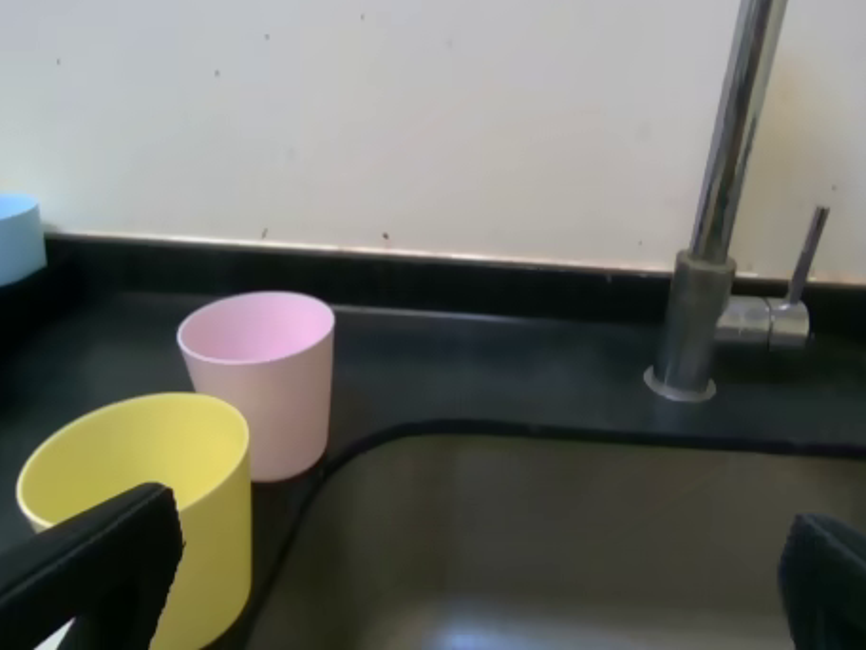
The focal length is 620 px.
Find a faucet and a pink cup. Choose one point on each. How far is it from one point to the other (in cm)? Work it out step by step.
Faucet: pixel (713, 316), depth ≈ 39.4 cm
Pink cup: pixel (257, 339), depth ≈ 33.9 cm
Offset across the image ≈ 27.0 cm
Depth offset = 39.4 - 33.9 = 5.5 cm
Distance = √(offset across the image² + depth offset²) = √(27.0² + 5.5²) = 27.6 cm
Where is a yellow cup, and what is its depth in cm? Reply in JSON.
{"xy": [168, 438], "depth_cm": 26.4}
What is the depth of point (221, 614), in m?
0.242
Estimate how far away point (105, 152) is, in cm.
48.4
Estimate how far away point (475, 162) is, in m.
0.468
